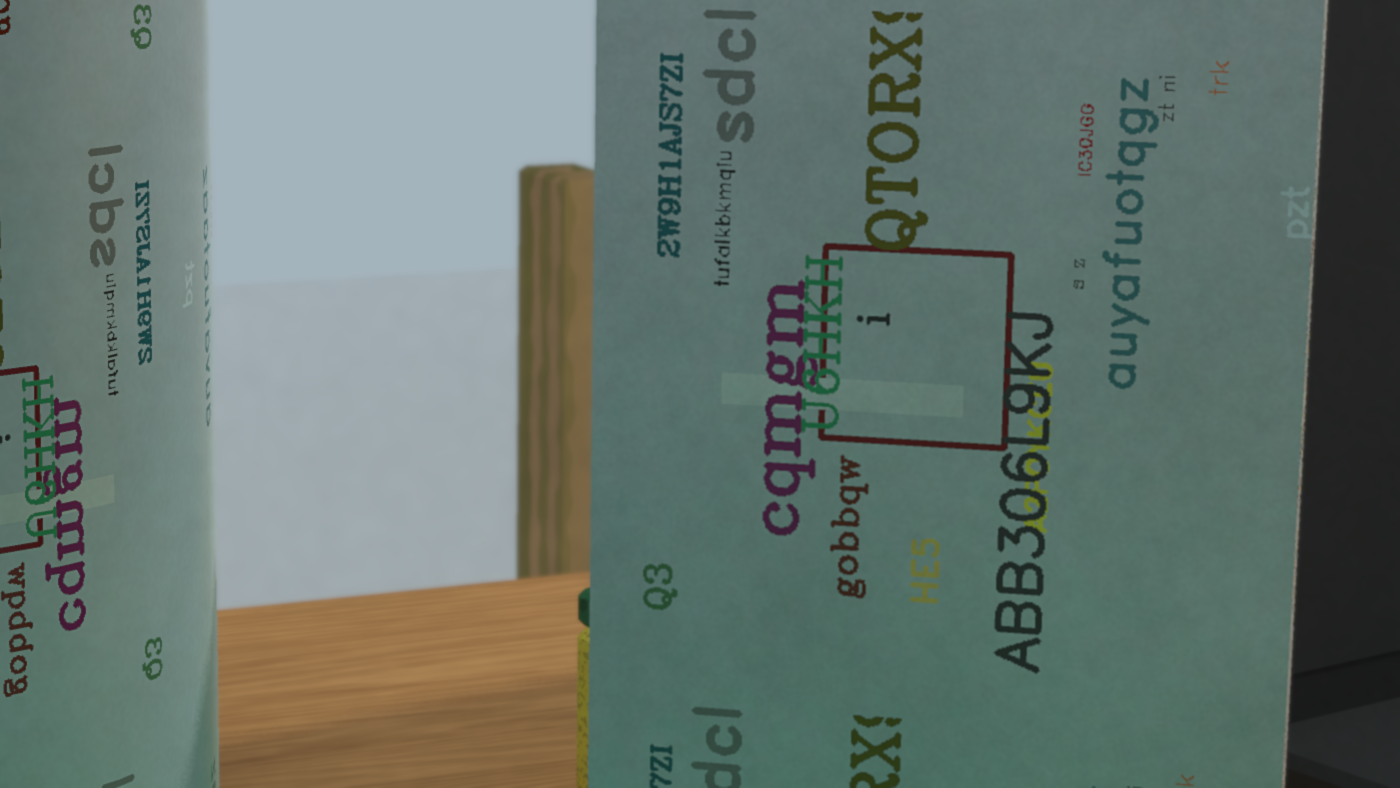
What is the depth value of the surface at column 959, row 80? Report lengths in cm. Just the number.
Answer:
43.6
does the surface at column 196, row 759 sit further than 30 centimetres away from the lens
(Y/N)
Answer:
Y.
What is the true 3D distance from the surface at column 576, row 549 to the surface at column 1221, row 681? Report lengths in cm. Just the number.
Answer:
177.5
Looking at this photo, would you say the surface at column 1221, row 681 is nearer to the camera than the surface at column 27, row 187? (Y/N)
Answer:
N.
